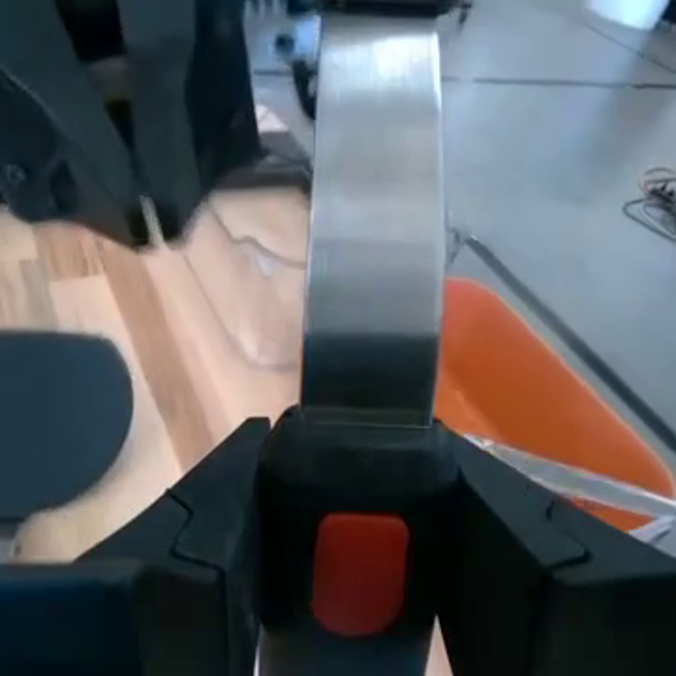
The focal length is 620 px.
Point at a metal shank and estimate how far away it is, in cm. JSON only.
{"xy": [378, 228], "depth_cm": 8.1}
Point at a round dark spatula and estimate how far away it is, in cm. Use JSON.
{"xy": [10, 400], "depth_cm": 34.5}
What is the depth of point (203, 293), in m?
0.488
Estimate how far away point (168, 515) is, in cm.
6.9
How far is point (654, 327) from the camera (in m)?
2.199
